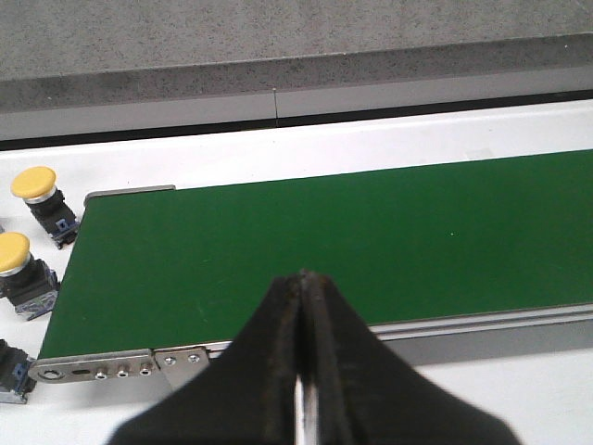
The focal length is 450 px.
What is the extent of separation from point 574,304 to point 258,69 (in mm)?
372

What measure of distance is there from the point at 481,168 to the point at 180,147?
340 millimetres

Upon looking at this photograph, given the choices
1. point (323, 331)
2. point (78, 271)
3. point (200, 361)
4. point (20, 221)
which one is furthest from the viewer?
point (20, 221)

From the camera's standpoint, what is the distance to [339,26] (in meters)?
0.544

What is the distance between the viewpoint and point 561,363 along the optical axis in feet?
1.149

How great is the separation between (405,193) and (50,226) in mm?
328

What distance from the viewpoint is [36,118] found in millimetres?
537

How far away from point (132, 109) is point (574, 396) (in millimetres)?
512

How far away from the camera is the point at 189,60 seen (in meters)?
0.501

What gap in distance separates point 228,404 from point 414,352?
1.081 ft

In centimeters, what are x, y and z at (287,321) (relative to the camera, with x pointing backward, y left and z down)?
(-8.8, 0.2, 2.3)

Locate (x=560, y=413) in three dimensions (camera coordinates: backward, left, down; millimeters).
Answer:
(-325, -187, 151)

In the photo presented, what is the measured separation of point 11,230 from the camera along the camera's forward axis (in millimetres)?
469

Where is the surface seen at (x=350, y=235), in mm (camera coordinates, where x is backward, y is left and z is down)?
(-358, -42, 26)

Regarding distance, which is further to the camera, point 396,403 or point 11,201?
point 11,201

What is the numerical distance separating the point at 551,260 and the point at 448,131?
25.5 centimetres

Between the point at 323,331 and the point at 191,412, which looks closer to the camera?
the point at 191,412

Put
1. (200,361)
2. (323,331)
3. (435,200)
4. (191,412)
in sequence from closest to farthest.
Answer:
1. (191,412)
2. (323,331)
3. (200,361)
4. (435,200)

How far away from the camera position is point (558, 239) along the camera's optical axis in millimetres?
345

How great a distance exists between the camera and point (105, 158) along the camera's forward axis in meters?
0.542

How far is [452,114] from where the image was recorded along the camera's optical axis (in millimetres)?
574

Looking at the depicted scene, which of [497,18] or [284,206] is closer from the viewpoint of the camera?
[284,206]

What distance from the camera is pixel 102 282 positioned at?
1.111 feet
